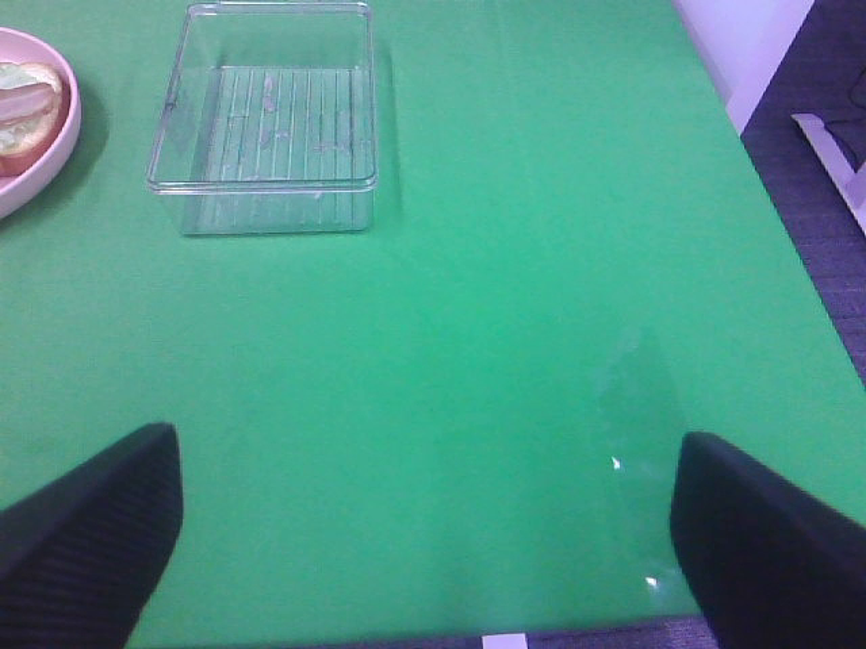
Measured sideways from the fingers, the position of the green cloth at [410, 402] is 0.008 metres left.
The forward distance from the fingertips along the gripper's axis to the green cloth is 0.221 metres.
